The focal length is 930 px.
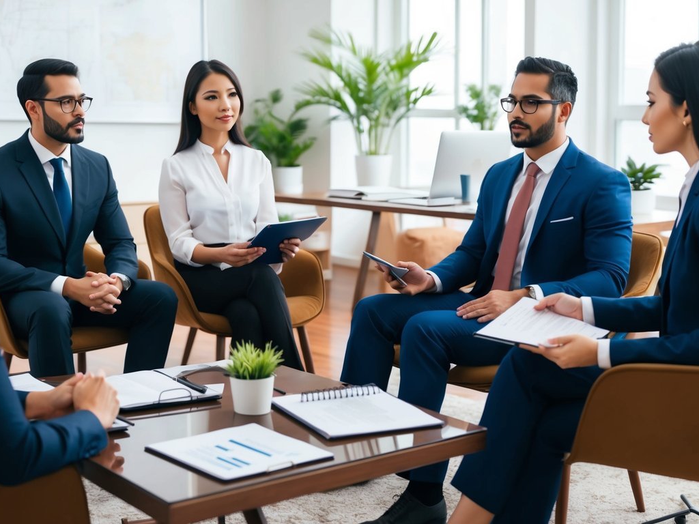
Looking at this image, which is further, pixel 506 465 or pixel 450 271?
pixel 450 271

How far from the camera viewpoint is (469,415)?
3.61m

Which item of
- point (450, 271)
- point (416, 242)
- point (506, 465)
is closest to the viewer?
point (506, 465)

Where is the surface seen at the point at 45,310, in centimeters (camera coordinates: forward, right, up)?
(291, -94, -15)

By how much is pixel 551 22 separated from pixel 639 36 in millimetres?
668

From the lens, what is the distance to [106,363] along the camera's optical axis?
4.64 m

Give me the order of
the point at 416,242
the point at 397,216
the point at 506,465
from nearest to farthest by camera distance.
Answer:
the point at 506,465
the point at 416,242
the point at 397,216

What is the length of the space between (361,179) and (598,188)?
14.1 feet

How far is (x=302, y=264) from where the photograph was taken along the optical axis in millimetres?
3759

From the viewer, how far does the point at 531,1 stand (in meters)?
6.14

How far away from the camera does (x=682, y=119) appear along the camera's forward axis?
6.60ft

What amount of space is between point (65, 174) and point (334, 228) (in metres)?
4.45

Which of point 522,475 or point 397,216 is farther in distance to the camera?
point 397,216

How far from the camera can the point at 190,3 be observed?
22.9ft

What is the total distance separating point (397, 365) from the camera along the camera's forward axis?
2.80 m

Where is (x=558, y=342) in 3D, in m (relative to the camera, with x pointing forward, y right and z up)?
(1.99, 0.45, -0.17)

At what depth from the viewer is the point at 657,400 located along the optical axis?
1.87 m

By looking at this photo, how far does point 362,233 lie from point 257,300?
429cm

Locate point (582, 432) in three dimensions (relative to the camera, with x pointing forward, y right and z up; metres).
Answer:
(1.94, 0.49, -0.36)

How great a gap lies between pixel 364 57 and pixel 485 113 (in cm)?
106

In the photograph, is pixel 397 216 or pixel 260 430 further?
pixel 397 216

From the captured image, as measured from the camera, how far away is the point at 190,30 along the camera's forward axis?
23.0 feet

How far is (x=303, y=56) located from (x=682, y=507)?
5.24 m
